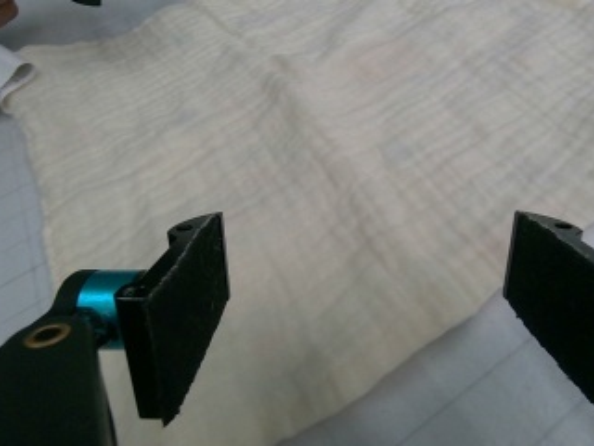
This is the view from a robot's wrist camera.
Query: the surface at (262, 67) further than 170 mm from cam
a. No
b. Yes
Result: b
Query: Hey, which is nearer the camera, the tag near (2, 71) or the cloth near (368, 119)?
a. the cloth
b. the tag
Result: a
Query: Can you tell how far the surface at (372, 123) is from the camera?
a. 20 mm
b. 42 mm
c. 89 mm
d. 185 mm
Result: d
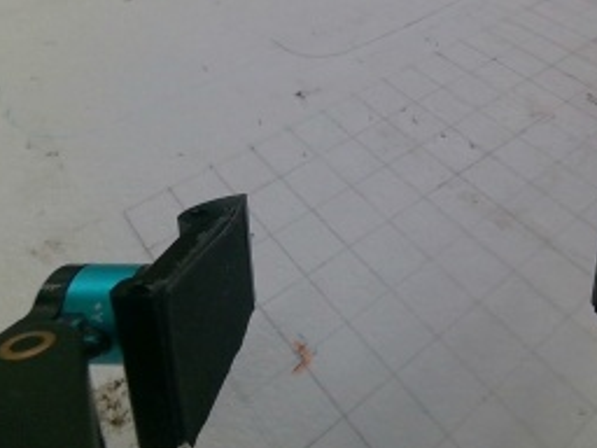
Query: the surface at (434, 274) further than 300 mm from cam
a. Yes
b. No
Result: b
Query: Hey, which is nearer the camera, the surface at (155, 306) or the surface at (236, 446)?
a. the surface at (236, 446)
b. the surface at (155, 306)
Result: b
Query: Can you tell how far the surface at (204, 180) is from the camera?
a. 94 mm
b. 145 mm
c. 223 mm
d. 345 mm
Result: c
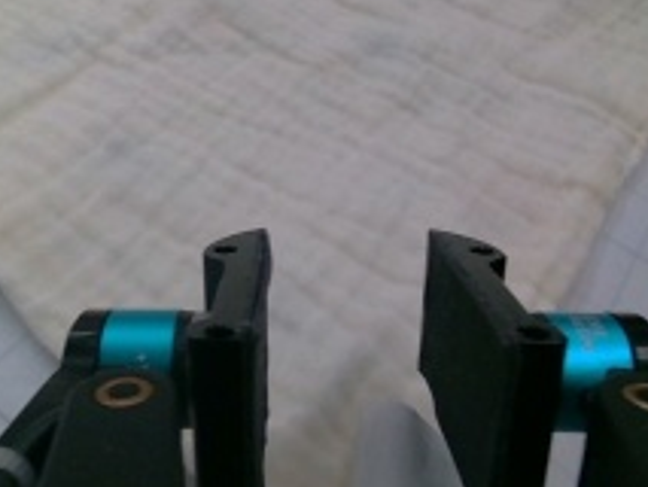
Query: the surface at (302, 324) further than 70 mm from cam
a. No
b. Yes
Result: b
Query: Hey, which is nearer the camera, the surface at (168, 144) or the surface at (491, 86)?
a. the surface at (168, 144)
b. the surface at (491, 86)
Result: a
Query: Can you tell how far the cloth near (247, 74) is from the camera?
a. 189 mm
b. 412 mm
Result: a
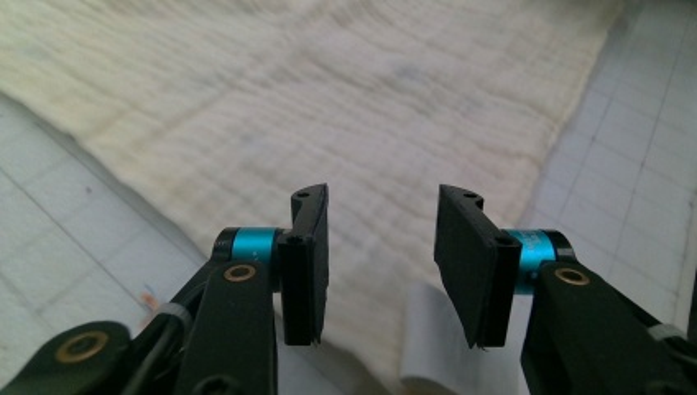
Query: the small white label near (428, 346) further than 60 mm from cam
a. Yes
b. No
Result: a
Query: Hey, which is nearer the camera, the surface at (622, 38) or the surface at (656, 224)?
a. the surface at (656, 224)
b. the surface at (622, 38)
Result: a
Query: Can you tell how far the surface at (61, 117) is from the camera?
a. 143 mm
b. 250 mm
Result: a
